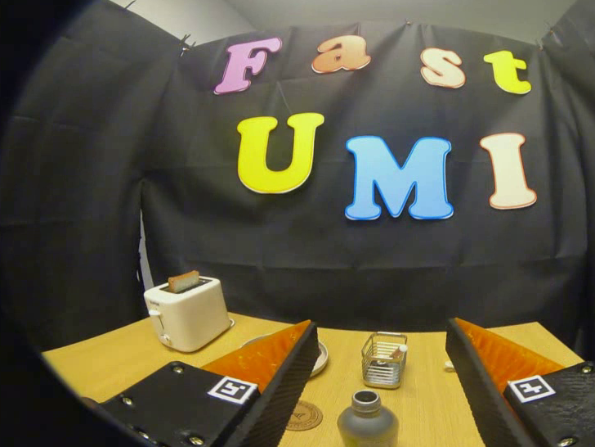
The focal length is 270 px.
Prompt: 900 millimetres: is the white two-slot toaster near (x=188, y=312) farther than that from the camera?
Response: no

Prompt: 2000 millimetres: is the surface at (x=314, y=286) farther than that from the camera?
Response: no

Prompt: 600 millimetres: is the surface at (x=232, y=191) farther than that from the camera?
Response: yes

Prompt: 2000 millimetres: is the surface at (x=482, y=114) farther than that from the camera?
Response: no

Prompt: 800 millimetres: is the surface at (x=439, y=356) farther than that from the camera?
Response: no

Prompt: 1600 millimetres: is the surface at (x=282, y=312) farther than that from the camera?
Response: no

